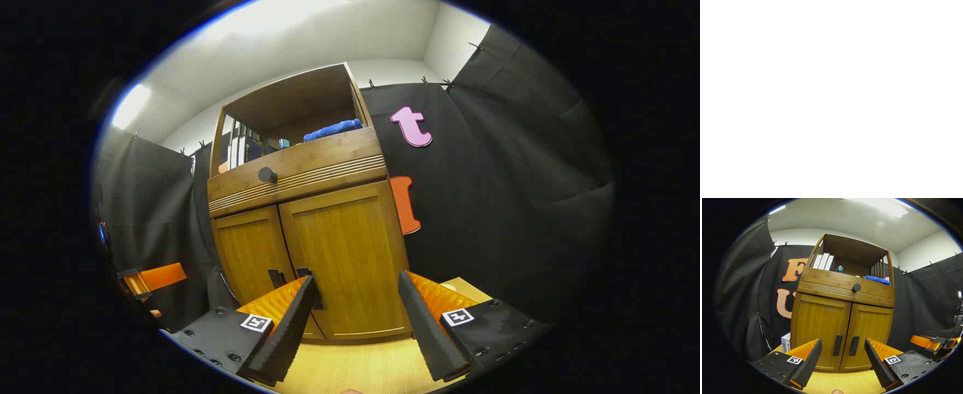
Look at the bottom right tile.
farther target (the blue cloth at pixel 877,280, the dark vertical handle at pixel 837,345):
The blue cloth
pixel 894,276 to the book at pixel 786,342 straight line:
1.423 m
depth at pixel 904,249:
1.424 m
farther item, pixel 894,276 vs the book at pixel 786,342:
Pixel 894,276
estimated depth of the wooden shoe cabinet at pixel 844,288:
0.414 m
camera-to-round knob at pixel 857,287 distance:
0.383 m
